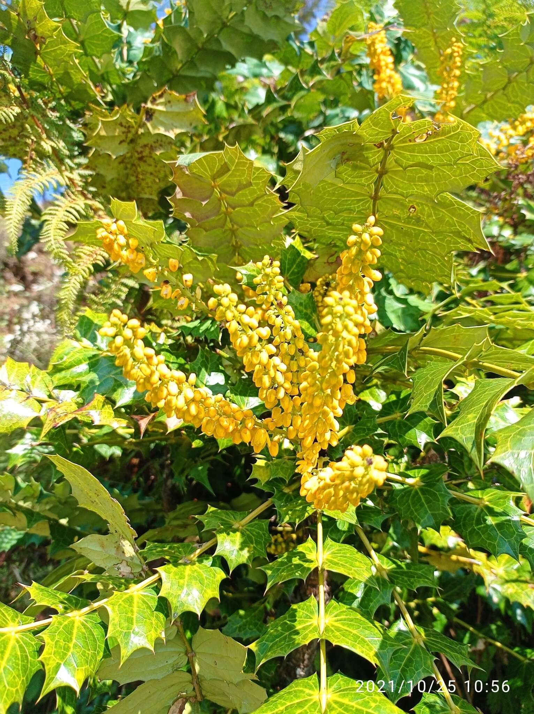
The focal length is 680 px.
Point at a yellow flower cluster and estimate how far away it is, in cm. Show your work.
Location: (337, 344)
Edges: (305, 472), (373, 215)
Span in pixels = √((373 − 305)² + (472 − 215)²) = 266 px
Actual span ≈ 13.8 cm
Depth = focal length × actual span ÷ span in pixels = 680 × 13.8 ÷ 266 = 35.3 cm
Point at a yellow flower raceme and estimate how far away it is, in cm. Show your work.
Location: (178, 387)
Edges: (101, 328), (277, 450)
Span in pixels = √((277 − 101)² + (450 − 328)²) = 214 px
Actual span ≈ 11.2 cm
Depth = focal length × actual span ÷ span in pixels = 680 × 11.2 ÷ 214 = 35.6 cm
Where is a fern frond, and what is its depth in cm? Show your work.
Location: (25, 198)
Edges: (8, 249), (50, 164)
Span in pixels = √((50 − 8)² + (249 − 164)²) = 95 px
Actual span ≈ 7.3 cm
Depth = focal length × actual span ÷ span in pixels = 680 × 7.3 ÷ 95 = 52.3 cm
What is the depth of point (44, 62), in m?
0.572
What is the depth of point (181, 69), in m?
0.643
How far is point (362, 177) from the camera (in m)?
0.443
